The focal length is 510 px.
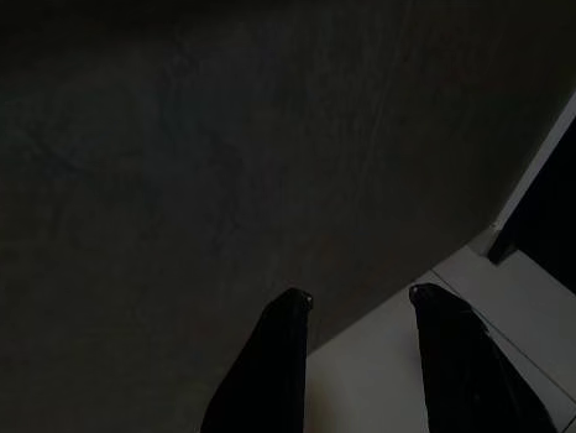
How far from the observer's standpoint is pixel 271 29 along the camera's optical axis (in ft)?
1.053

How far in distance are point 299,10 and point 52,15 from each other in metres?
0.151

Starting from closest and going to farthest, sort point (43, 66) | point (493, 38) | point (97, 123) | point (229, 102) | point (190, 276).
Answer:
point (43, 66) → point (97, 123) → point (229, 102) → point (190, 276) → point (493, 38)

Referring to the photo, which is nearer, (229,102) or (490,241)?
(229,102)

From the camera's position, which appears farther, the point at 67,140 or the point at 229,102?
the point at 229,102

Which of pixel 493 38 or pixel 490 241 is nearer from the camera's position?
pixel 493 38

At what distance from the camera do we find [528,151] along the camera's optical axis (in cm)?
88.8

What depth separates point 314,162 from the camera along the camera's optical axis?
0.454 meters

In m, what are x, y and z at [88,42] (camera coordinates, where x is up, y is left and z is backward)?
(0.085, 0.097, -0.254)

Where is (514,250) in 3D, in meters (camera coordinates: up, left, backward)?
(-0.076, -0.520, -1.122)

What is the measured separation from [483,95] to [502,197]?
440 mm

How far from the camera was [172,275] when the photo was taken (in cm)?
42.8

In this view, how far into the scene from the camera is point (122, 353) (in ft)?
1.506

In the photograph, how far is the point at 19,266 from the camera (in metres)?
0.321

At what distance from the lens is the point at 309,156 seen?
440 mm

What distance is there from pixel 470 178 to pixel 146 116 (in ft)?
2.003

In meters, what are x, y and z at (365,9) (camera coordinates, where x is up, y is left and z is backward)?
(0.150, -0.055, -0.364)

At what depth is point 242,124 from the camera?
0.361 metres

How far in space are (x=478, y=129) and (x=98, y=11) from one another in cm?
53.8

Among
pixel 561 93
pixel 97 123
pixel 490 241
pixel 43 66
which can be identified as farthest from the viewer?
pixel 490 241

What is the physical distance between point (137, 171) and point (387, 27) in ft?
0.725

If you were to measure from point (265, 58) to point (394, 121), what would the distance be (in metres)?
0.204

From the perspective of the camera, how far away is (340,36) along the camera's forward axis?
0.366 meters
